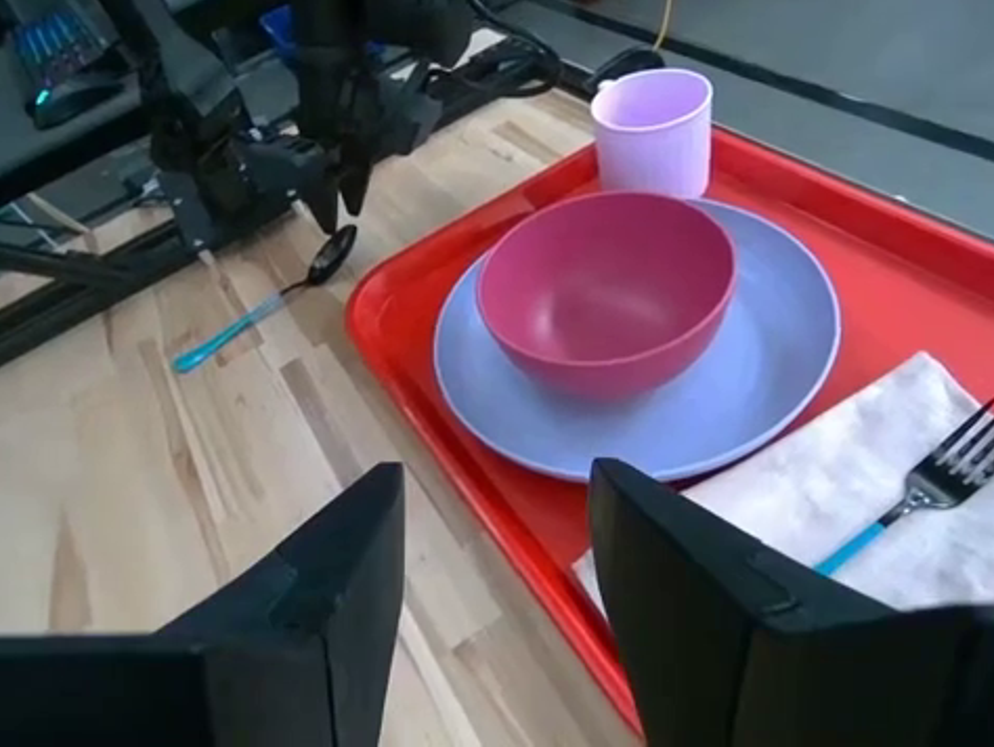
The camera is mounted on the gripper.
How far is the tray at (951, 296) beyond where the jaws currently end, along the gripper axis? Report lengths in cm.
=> 31.5 cm
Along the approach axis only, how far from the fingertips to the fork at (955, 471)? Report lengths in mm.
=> 209 mm
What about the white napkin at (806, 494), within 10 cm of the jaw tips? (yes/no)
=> no
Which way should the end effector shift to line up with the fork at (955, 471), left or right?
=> right
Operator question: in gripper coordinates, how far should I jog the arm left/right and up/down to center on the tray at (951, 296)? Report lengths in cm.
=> 31.7 cm to the right / 4.9 cm down
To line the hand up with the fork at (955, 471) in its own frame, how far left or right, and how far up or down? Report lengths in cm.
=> 26.0 cm to the right / 11.4 cm down
